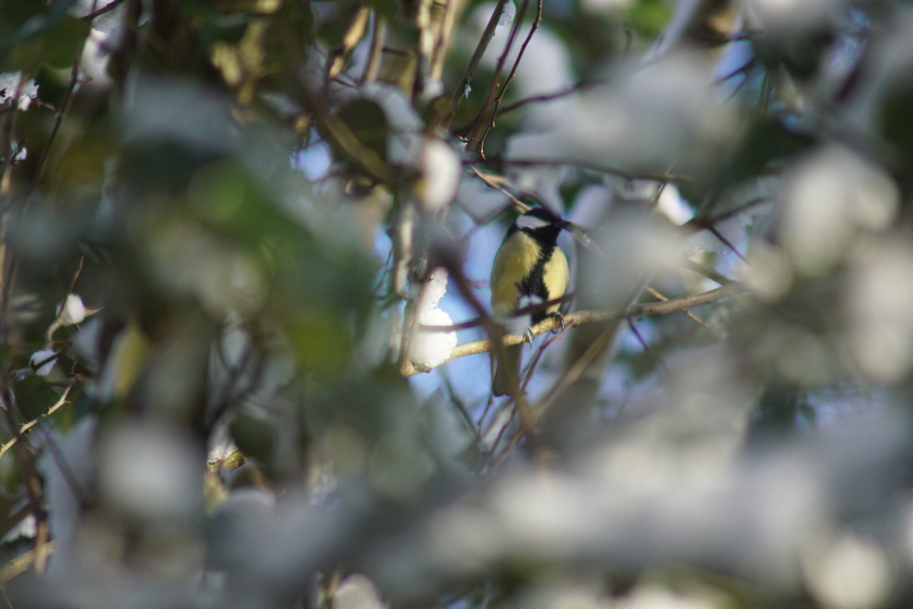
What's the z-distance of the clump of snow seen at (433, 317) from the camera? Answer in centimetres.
approximately 55.1 centimetres
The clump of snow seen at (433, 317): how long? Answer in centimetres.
approximately 6.4 centimetres
